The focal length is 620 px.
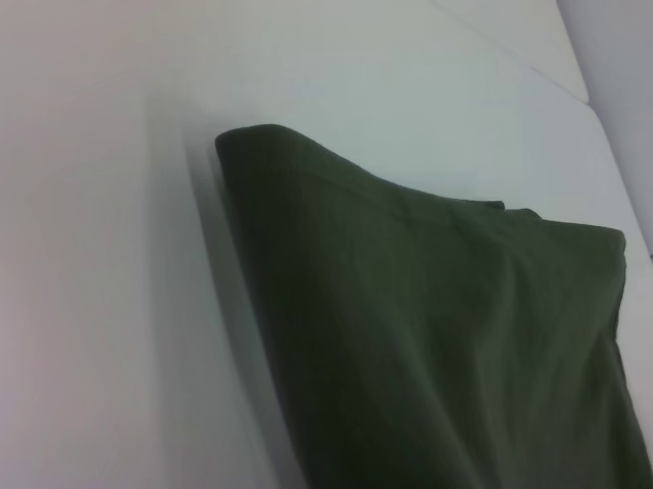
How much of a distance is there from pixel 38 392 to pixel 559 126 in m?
0.529

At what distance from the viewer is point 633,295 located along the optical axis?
1.848 ft

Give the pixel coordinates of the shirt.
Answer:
(429, 337)

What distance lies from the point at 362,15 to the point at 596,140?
0.403 meters

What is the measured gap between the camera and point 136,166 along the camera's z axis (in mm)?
198

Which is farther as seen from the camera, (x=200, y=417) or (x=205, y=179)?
(x=205, y=179)

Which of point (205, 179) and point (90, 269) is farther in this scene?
point (205, 179)

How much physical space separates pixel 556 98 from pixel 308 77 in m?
0.388

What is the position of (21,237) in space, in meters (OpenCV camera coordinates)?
(-0.077, -0.003, 0.163)

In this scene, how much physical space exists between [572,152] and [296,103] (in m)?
0.389

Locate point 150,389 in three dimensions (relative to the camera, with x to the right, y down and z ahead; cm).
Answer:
(-4.7, 4.0, 17.5)

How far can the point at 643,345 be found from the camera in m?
0.538

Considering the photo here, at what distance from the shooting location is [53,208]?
172 millimetres

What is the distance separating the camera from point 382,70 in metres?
0.346

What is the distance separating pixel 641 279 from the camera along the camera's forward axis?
0.604 m

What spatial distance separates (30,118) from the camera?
176 millimetres

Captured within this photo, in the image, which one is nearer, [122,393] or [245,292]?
[122,393]

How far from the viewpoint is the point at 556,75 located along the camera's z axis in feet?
2.040
